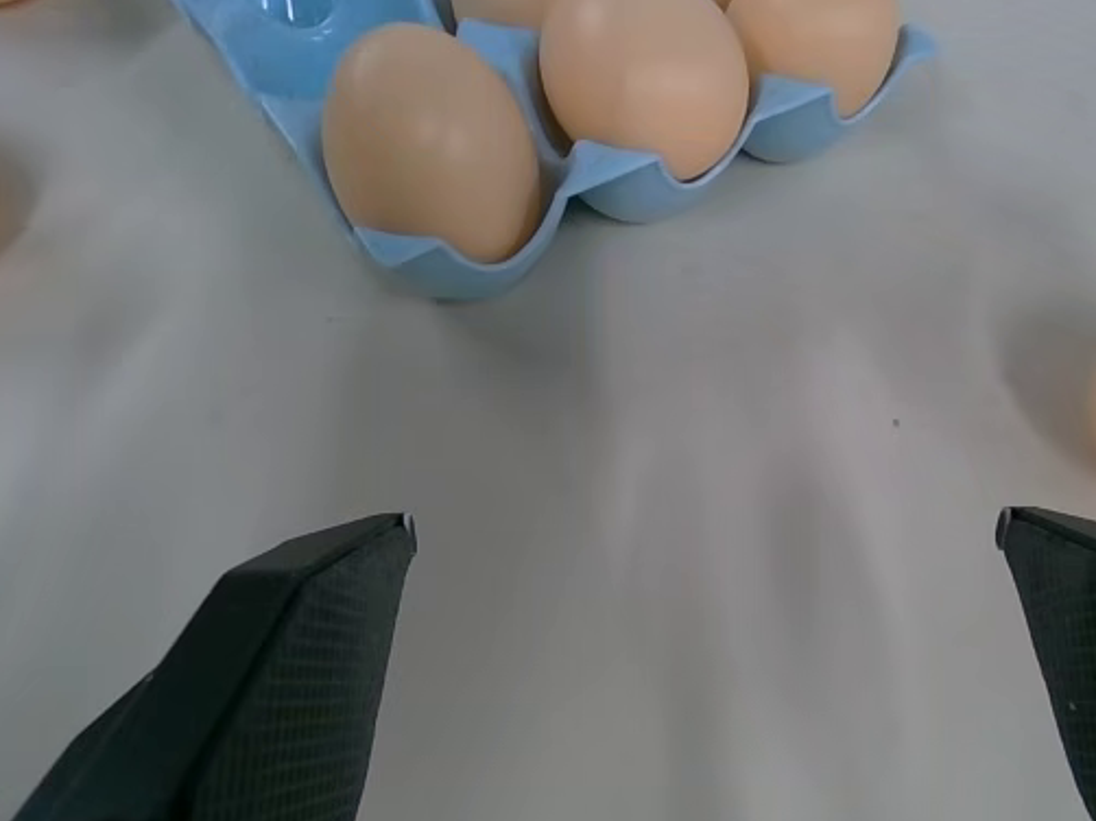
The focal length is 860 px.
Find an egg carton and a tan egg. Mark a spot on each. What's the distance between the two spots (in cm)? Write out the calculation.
Egg carton: at (295, 44), depth ≈ 20.5 cm
Tan egg: at (645, 73), depth ≈ 17.1 cm
Difference across the image ≈ 8.8 cm
Depth difference = 20.5 - 17.1 = 3.4 cm
Straight-line distance = sqrt(difference across the image^2 + depth difference^2) = sqrt(8.8^2 + 3.4^2) = 9.4 cm
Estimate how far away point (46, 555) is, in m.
0.155
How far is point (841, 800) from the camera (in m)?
0.130
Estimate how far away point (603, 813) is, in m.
0.128
